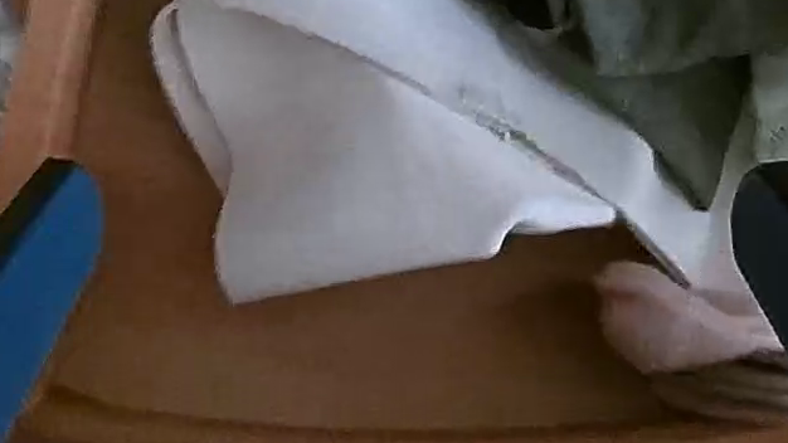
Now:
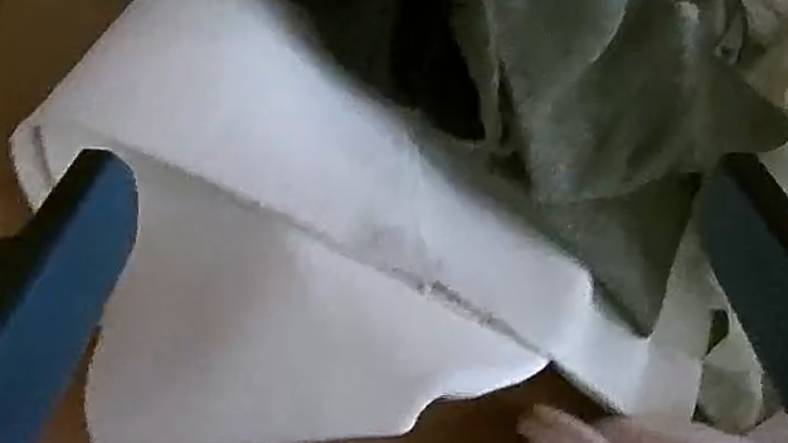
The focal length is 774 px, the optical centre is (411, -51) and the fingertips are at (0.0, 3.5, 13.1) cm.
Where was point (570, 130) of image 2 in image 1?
[624, 7]
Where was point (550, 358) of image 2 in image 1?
[618, 210]
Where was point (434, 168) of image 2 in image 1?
[510, 43]
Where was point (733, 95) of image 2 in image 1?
out of view
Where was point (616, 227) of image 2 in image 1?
[671, 101]
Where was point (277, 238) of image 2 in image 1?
[380, 86]
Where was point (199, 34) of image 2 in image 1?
out of view
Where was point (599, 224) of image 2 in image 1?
[656, 98]
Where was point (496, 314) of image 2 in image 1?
[568, 165]
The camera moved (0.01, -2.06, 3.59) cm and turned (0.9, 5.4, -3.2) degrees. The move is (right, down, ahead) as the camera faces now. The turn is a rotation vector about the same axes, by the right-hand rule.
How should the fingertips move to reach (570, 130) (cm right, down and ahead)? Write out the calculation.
Same point in image 1: (624, 7)
Lens distortion: small
With the camera's turn undone = (624, 7) rotated by (-0.9, -5.4, 3.2) degrees = (544, 27)
Parallax in y = 27 − 130 = -103 px
Pixels from centre = 27 − (-51) = 78 px
Depth = (focal length × move down − pixels from centre × move ahead) / parallax = (774 × (-2.06) − 78 × 3.59) / (-103) = (-1594.44 − 280.02) / (-103) = -1874.46 / (-103) = 18.2 cm
Right of the camera ≈ 3.9 cm
Down from the camera ≈ 4.4 cm
From the fingertips = (right, down, depth) − fingertips = (3.9, 4.4, 18.2) − (0.0, 3.5, 13.1) = (3.9, 0.9, 5.1) cm
Would closing now pinch that exact spot? no
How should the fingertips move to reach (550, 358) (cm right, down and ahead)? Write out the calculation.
Same point in image 1: (618, 210)
Lens distortion: too large to triangulate
Depth ≈ 16.0 cm
Right of the camera ≈ 3.2 cm
Down from the camera ≈ 9.5 cm
From the fingertips = (right, down, depth) − fingertips = (3.2, 9.5, 16.0) − (0.0, 3.5, 13.1) = (3.2, 6.0, 2.9) cm
Would closing now pinch that exact spot? no
